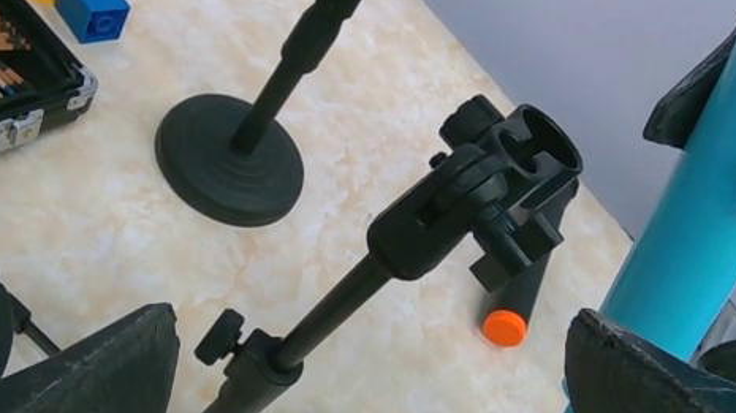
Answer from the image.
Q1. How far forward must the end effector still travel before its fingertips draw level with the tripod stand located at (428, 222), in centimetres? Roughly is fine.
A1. roughly 3cm

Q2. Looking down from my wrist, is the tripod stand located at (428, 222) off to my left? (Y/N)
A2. N

